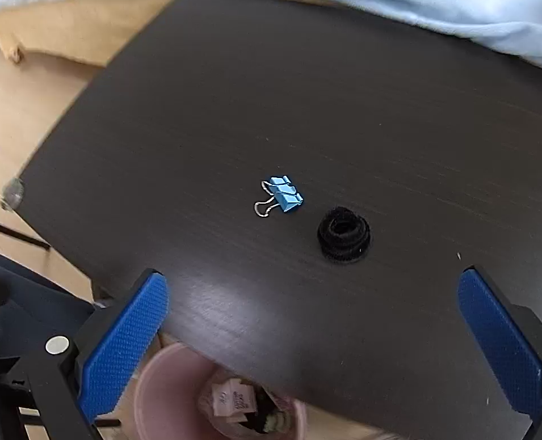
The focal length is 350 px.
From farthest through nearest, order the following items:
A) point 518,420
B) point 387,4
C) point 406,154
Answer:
1. point 387,4
2. point 406,154
3. point 518,420

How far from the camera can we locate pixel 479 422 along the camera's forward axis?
173 mm

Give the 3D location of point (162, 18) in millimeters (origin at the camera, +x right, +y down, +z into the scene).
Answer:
(-158, -269, 406)

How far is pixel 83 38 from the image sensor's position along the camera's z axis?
69.5 centimetres

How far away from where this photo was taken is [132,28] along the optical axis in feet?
1.914

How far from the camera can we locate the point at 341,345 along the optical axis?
0.706ft

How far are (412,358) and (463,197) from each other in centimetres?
13.0

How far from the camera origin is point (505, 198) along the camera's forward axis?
23.4cm

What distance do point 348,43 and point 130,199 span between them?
27.0 cm

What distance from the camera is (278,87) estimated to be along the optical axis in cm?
31.6

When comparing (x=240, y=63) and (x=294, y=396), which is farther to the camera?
(x=240, y=63)

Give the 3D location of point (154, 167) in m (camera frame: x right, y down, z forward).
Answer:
(-0.104, -0.044, 0.298)

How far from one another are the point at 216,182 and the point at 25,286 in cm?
27.4

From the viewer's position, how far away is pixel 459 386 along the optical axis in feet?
0.616

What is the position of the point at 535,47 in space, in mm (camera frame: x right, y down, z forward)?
(283, -179, 261)

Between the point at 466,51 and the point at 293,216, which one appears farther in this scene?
the point at 466,51

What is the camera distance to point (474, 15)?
0.952 ft

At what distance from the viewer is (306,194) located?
0.264 m

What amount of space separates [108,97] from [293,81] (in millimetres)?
212

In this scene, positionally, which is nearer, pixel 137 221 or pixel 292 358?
pixel 292 358

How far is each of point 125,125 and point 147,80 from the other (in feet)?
0.208

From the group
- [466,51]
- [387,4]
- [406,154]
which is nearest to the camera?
[406,154]

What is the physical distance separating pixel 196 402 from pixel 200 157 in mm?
436
